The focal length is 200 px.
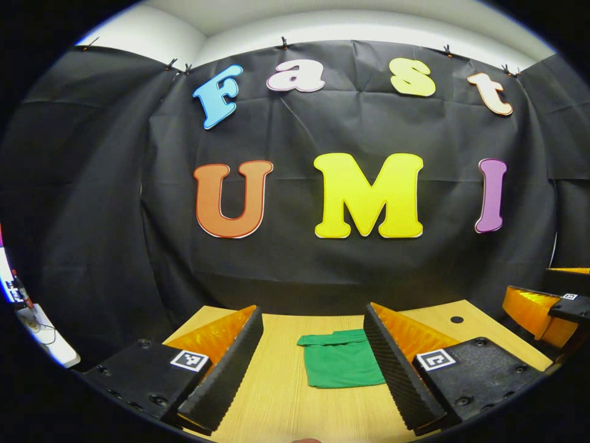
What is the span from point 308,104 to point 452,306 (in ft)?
3.075

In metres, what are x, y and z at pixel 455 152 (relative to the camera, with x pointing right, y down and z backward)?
(0.519, -0.268, -0.452)

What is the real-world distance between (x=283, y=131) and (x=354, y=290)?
58.8 centimetres

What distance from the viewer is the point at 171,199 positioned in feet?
1.943

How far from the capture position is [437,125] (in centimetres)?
44.9

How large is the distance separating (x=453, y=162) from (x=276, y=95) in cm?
62.8

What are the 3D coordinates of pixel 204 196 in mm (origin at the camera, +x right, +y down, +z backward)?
(-291, -90, -582)

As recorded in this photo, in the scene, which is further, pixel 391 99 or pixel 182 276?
pixel 182 276

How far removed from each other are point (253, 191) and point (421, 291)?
66.9 centimetres

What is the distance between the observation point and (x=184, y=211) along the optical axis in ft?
1.955

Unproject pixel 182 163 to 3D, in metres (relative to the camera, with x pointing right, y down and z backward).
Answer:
(-0.398, -0.226, -0.577)

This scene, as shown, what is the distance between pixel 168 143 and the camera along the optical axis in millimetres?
567

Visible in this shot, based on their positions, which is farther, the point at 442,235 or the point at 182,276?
the point at 182,276

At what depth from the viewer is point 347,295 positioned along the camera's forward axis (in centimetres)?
55.7

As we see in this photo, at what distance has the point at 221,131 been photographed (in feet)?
1.808

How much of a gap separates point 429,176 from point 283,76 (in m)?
0.609

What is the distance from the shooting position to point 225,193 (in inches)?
22.64

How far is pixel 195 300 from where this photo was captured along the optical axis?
0.639 metres

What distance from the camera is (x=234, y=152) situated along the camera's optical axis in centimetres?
55.6

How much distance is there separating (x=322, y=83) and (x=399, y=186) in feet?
1.480
